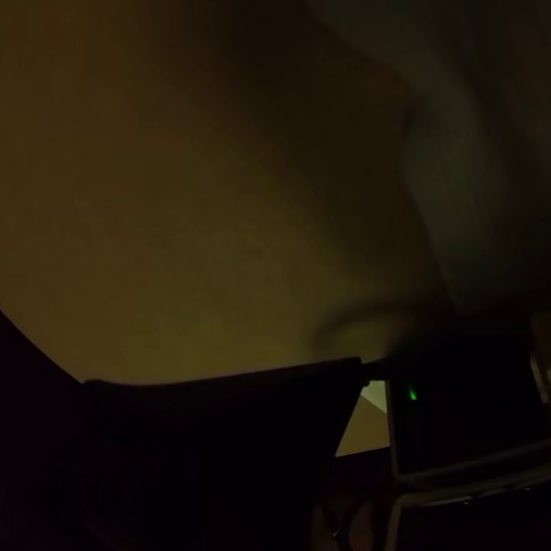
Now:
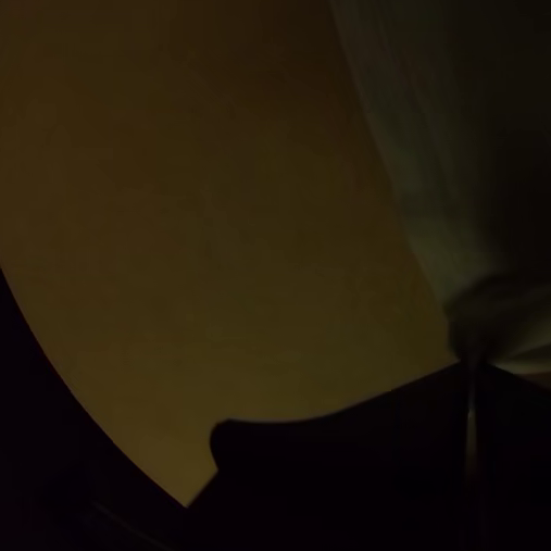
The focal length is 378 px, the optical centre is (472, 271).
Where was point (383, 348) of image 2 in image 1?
[210, 93]
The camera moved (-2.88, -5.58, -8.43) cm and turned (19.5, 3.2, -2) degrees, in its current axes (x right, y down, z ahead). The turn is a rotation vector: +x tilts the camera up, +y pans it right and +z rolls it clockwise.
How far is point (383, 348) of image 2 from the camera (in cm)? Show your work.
Same point in image 1: (210, 93)
Lens distortion: too large to triangulate
Depth ~ 16.1 cm
